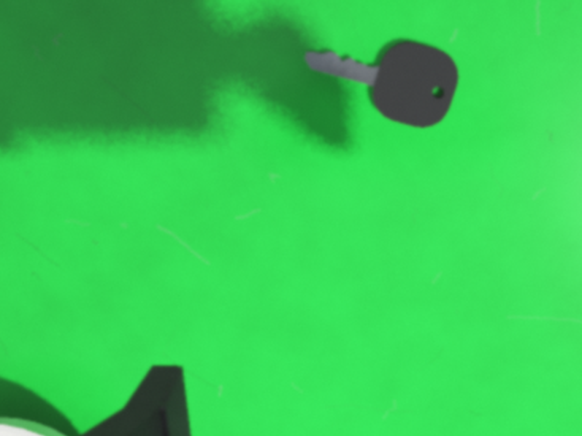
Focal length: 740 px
camera to the key seen at (400, 81) distance pls
Tell me briefly.
Answer: Looks like 25 cm.
Along the viewing direction, how far away is pixel (21, 287)? Tell me briefly.
Answer: 30 cm or so.
Find the depth of pixel (578, 276). Tell me briefly.
Answer: 28 cm, roughly.
Measure how far pixel (435, 165) and the key seen at (400, 81) are from each other. Answer in a sentence.
Answer: The distance is about 3 cm.
Can you measure pixel (114, 129) to pixel (183, 216)? Tell me briefly.
Answer: Approximately 4 cm.
Guess how far pixel (114, 129) is from the lens. Answer in a sentence.
Answer: I'd estimate 27 cm.
Report the depth value at pixel (0, 73). Tell me briefly.
Answer: Roughly 27 cm from the viewpoint.
